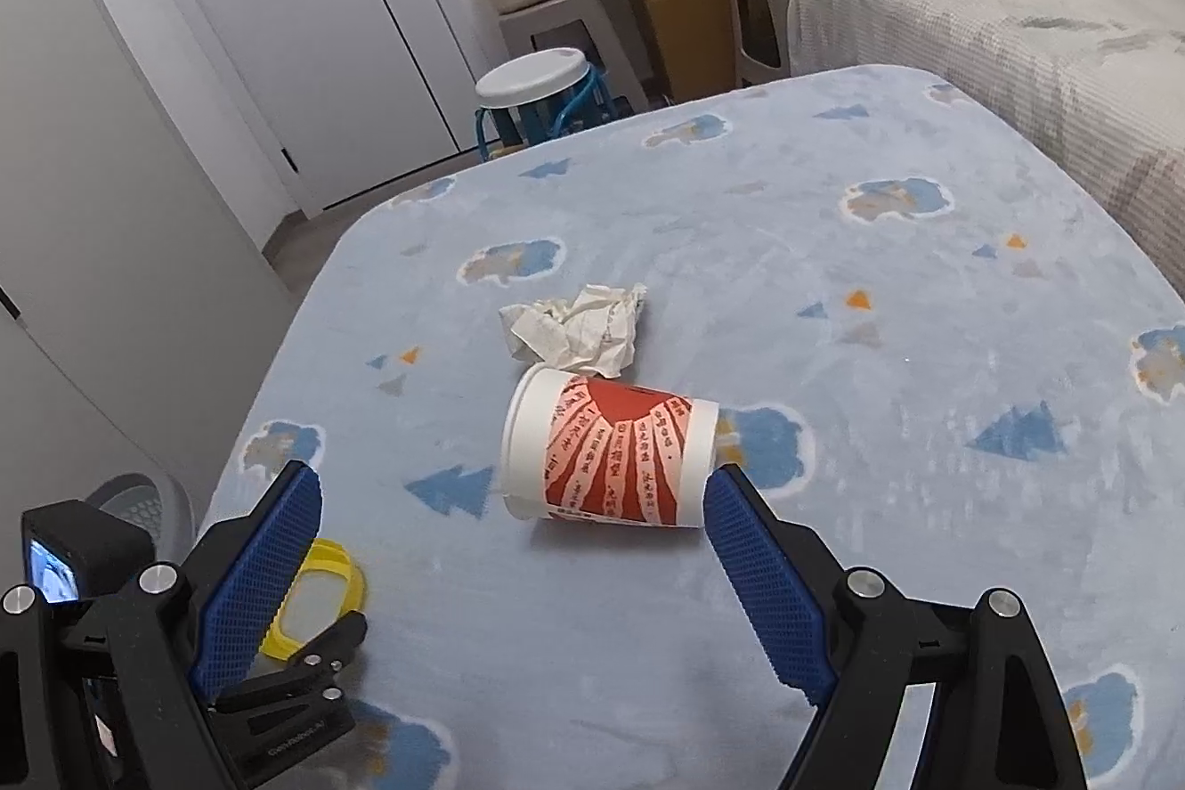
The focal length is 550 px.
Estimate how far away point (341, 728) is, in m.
0.163
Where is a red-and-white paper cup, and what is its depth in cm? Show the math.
Location: (589, 447)
Endpoints: (503, 438), (712, 461)
Apparent span = √((712 - 503)² + (461 - 438)²) = 210 px
Actual span ≈ 8.1 cm
Depth = focal length · actual span / apparent span = 550 · 8.1 / 210 = 21.2 cm
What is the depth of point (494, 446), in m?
0.298
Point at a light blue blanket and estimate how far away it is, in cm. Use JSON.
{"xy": [955, 374], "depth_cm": 20.7}
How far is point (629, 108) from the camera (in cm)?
137.0
